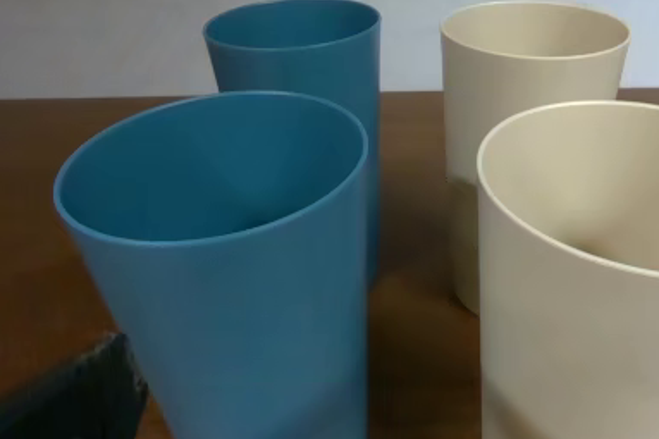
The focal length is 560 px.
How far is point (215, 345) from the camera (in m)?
0.146
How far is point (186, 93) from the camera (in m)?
0.637
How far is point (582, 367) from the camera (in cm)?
13.6
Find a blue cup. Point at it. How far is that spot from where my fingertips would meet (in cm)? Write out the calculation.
Where the fingertips would meet: pixel (406, 361), depth ≈ 9.5 cm
Blue cup: pixel (210, 193), depth ≈ 20.9 cm
Ahead = object depth - fingertip depth = 20.9 - 9.5 = 11.4 cm
Right of the fingertips ≈ -7.4 cm
Down from the fingertips ≈ -2.2 cm
Straight-line distance = sqrt(ahead^2 + right^2 + down^2) = sqrt(11.4^2 + (-7.4)^2 + (-2.2)^2) = 13.8 cm
